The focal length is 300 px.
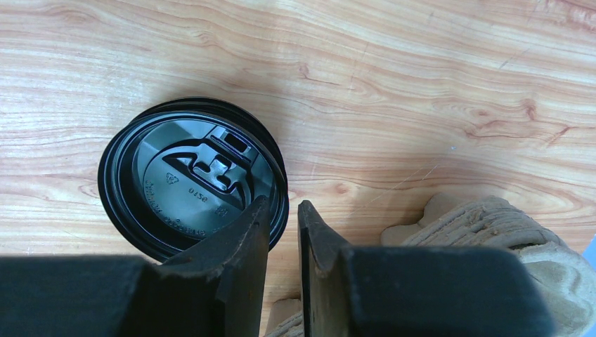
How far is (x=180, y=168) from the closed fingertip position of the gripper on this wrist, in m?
0.054

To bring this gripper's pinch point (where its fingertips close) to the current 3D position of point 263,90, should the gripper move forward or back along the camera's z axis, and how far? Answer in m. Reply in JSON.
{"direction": "forward", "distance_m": 0.020}

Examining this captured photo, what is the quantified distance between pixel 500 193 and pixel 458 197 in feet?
0.165

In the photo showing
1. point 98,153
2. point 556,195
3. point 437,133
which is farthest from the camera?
point 556,195

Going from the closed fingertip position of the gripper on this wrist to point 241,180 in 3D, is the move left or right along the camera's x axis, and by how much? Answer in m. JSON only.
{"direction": "left", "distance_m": 0.022}

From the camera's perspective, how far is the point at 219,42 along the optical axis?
154mm

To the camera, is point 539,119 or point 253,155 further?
point 539,119

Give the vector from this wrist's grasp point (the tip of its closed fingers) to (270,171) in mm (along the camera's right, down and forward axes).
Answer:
(-7, -15, 7)

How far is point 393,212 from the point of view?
0.740 feet

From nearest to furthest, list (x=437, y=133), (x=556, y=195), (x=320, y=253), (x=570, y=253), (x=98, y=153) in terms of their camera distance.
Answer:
(x=320, y=253), (x=570, y=253), (x=98, y=153), (x=437, y=133), (x=556, y=195)

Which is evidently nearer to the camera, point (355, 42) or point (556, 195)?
point (355, 42)

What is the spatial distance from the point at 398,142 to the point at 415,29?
0.069 meters

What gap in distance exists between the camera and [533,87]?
0.651 feet

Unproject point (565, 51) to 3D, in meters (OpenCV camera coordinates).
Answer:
(0.173, -0.074, 0.191)

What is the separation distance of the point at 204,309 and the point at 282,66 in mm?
137

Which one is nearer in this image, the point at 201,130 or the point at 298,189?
the point at 201,130

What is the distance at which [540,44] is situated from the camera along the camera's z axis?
0.609 ft

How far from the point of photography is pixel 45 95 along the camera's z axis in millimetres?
151

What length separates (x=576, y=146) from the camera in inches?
8.98

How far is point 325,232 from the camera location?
0.320 ft

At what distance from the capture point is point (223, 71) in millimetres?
161

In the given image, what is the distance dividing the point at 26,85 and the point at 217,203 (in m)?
0.110

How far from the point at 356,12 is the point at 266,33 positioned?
5.0cm

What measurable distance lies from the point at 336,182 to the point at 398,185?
47 mm

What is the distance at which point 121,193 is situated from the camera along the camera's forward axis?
0.149 metres

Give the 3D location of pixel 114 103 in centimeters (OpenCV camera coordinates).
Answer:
(-9.5, -3.4, 15.9)

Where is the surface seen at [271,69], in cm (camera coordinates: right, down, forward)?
(-1.3, -5.3, 16.5)
